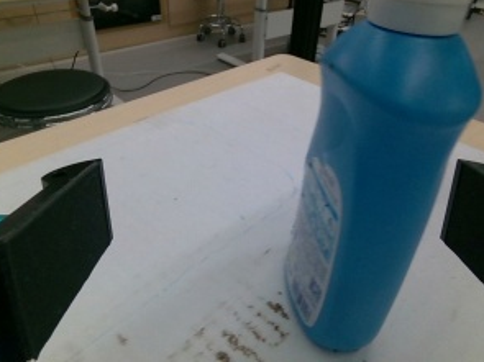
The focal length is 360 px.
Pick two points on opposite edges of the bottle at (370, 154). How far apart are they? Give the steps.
Physical span ≈ 6.0 cm
Endpoints: (310, 144), (444, 168)
Apparent span = √((444 − 310)² + (168 − 144)²) = 136 px
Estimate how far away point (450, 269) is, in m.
0.26
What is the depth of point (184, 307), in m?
0.22
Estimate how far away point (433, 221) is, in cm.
29.7
